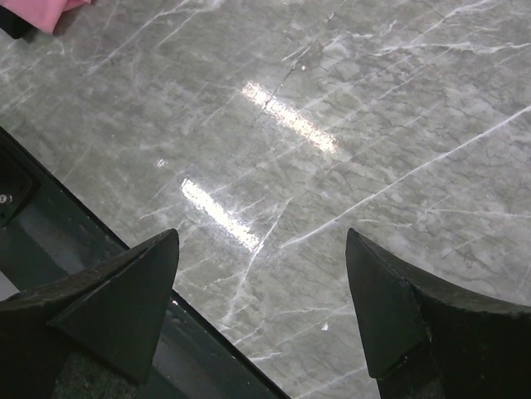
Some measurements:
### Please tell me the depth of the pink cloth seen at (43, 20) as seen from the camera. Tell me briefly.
That's 364 mm.

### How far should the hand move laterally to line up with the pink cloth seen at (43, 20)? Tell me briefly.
From here, 255 mm left.

